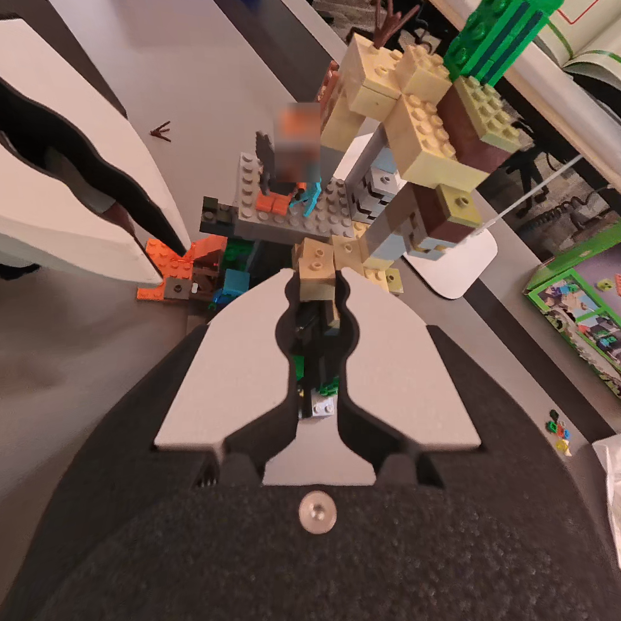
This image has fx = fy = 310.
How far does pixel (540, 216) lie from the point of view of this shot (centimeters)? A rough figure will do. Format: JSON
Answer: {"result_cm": 132}
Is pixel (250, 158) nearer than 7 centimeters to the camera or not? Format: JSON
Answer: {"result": false}
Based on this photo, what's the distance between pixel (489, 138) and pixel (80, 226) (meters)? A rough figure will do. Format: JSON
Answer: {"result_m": 0.14}
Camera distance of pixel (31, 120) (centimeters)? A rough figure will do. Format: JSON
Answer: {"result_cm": 11}
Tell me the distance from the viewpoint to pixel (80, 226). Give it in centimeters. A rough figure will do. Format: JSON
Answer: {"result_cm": 10}
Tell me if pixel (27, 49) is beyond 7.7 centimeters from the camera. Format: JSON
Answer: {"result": true}
